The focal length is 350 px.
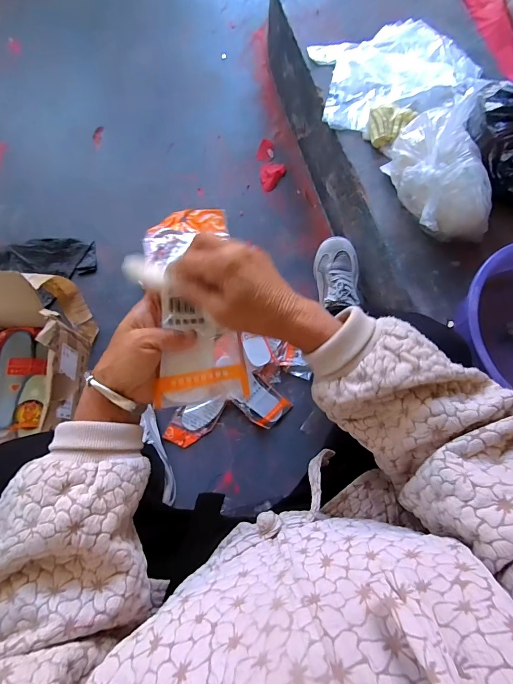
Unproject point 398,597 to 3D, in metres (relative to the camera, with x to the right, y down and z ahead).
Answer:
(0.070, 0.125, 0.169)

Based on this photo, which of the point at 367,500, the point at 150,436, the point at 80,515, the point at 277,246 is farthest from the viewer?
the point at 277,246

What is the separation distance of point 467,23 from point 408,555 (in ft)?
3.54

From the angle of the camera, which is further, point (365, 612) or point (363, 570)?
point (363, 570)

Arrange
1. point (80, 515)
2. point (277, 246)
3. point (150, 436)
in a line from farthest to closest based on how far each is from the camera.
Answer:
point (277, 246)
point (150, 436)
point (80, 515)

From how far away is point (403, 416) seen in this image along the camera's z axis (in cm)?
27.9

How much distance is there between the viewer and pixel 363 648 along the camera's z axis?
0.17 meters

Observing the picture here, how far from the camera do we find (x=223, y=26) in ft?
3.18

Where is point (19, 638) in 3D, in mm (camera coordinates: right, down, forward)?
(-147, 184, 214)

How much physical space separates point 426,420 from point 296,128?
0.85m

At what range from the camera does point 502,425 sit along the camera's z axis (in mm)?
253

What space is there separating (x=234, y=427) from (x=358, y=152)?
618mm

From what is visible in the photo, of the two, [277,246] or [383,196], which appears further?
[277,246]

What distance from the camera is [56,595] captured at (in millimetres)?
233

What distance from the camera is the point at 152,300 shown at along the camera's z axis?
1.061 ft

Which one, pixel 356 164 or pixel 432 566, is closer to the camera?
pixel 432 566

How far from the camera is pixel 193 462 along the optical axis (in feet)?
2.35

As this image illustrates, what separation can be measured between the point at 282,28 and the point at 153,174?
444mm

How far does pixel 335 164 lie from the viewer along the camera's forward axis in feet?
2.41

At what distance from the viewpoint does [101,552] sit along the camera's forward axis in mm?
240

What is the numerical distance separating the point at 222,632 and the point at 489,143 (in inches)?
31.18

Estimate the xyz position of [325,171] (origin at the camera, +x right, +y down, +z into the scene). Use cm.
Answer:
(15.7, -38.7, 78.3)

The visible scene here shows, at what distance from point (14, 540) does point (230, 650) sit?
161 millimetres
